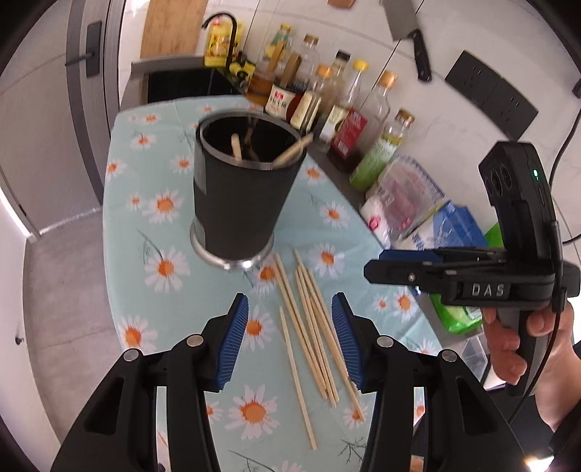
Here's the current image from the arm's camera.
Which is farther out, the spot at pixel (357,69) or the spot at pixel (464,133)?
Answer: the spot at pixel (357,69)
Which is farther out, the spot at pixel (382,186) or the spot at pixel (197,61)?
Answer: the spot at pixel (197,61)
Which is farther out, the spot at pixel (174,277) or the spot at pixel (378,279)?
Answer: the spot at pixel (174,277)
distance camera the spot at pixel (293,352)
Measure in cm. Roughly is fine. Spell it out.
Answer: twenty-five centimetres
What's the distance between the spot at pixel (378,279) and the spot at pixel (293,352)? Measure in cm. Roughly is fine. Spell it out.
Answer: fifteen centimetres
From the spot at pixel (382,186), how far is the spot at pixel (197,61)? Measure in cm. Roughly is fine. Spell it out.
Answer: ninety-seven centimetres
